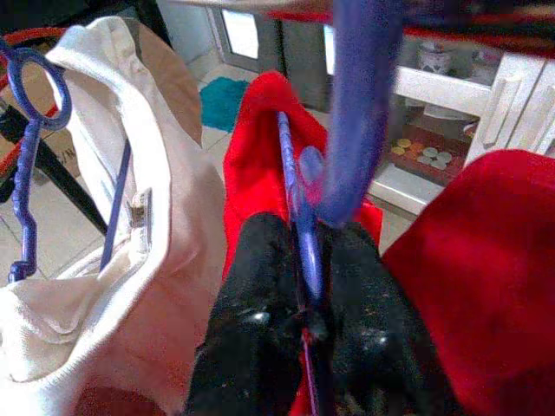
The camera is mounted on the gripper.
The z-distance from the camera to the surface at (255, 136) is 13.8 cm.
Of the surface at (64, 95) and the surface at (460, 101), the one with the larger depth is the surface at (460, 101).
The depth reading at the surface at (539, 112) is 59.5 cm.
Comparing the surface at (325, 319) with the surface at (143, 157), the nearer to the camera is the surface at (325, 319).
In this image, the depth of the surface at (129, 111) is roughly 23.1 cm.
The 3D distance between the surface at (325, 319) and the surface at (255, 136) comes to 8.8 cm.
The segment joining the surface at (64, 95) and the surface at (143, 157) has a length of 5.6 cm.
